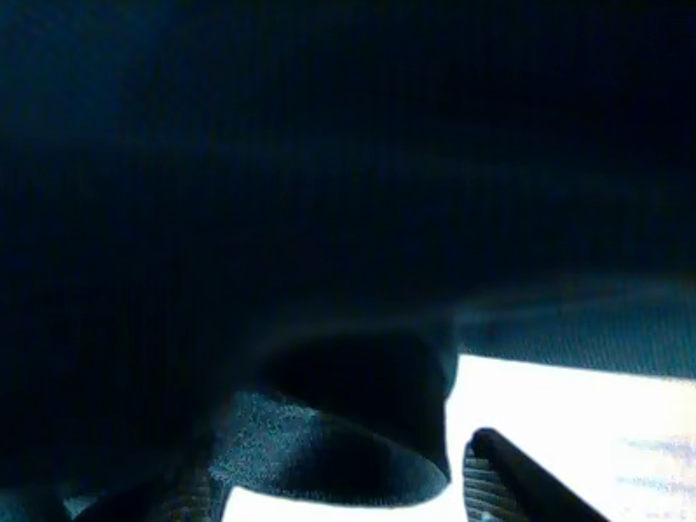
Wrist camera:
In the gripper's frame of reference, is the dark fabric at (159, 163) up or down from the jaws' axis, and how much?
Up by 4.0 cm.

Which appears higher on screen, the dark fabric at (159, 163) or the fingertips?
The dark fabric at (159, 163).

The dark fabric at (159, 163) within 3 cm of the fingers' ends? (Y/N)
N.

